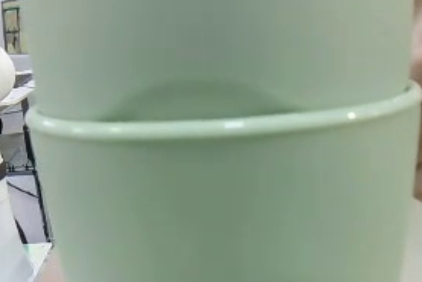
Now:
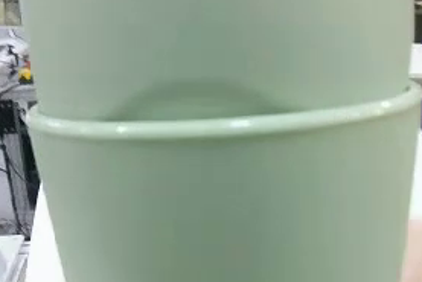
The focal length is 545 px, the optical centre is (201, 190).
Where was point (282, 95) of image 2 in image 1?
moved
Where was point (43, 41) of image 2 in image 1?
on the gripper
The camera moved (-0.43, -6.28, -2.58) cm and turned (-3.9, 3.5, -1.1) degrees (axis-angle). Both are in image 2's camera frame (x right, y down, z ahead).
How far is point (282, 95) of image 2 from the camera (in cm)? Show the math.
In image 1: it moved, so can't triangulate
Depth by eye ≈ 7.1 cm
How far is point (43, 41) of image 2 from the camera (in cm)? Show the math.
In image 1: it moves with the camera, so can't triangulate
Depth by eye ≈ 7.8 cm
